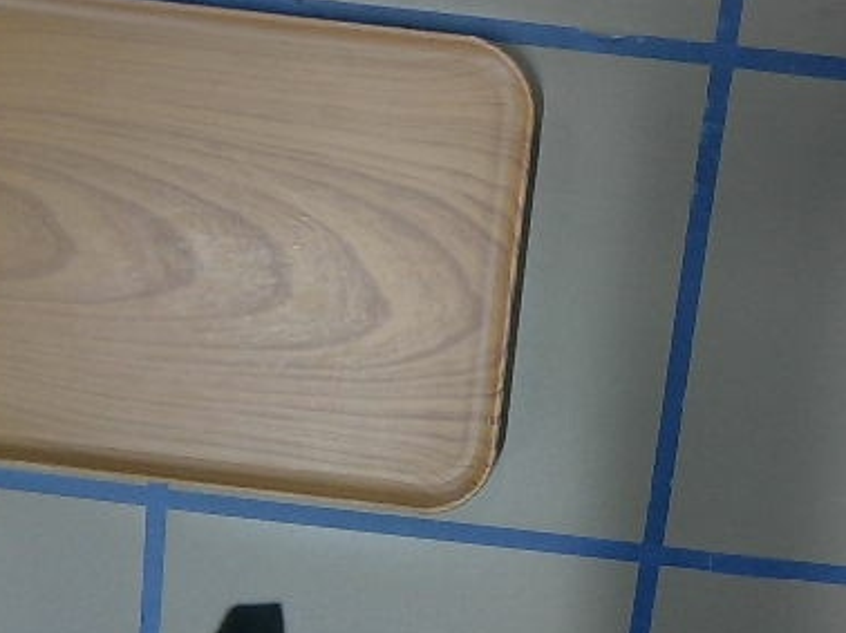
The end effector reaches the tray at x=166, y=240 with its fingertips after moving 17.5 cm to the left, 2.9 cm up and 32.8 cm forward.
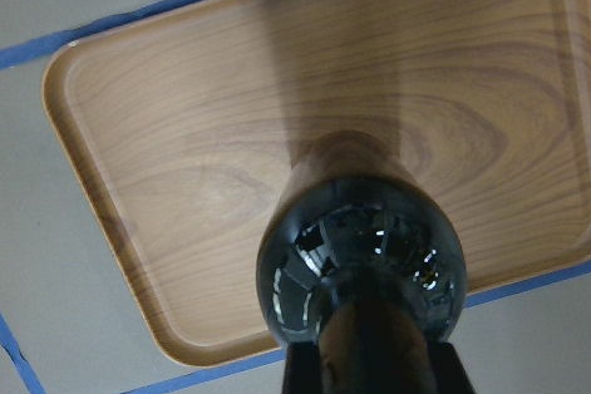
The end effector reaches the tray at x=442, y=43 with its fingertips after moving 5.5 cm to the right, 11.2 cm up and 18.7 cm forward.
